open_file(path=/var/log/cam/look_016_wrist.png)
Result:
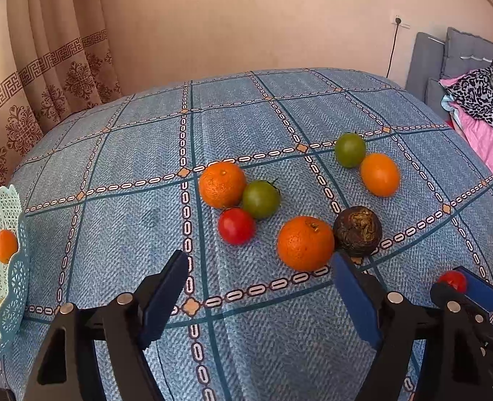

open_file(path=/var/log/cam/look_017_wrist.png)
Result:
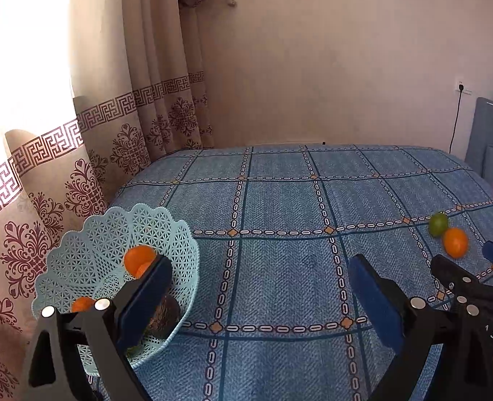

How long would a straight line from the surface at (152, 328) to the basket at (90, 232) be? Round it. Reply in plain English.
From the surface at (152, 328) to the basket at (90, 232) it is 17cm.
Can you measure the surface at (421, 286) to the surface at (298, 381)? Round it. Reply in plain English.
The direct distance between the surface at (421, 286) and the surface at (298, 381) works out to 17cm.
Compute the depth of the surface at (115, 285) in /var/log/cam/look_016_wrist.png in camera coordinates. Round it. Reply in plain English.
Along the camera's viewing axis, the surface at (115, 285) in /var/log/cam/look_016_wrist.png is 14cm out.
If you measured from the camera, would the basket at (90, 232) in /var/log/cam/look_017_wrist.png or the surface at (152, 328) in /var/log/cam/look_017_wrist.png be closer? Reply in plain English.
For the basket at (90, 232) in /var/log/cam/look_017_wrist.png versus the surface at (152, 328) in /var/log/cam/look_017_wrist.png, closer to the camera is the surface at (152, 328) in /var/log/cam/look_017_wrist.png.
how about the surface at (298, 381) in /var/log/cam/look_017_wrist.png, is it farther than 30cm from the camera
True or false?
False.
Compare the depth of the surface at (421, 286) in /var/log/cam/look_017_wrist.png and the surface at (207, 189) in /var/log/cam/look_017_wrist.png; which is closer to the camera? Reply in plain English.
From the camera's viewpoint, the closer of the surface at (421, 286) in /var/log/cam/look_017_wrist.png and the surface at (207, 189) in /var/log/cam/look_017_wrist.png is the surface at (421, 286) in /var/log/cam/look_017_wrist.png.
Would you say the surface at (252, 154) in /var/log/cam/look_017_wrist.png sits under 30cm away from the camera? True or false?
False.
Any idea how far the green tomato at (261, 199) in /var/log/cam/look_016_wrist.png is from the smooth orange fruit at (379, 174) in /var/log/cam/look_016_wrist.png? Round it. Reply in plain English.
The actual distance between the green tomato at (261, 199) in /var/log/cam/look_016_wrist.png and the smooth orange fruit at (379, 174) in /var/log/cam/look_016_wrist.png is close to 11cm.
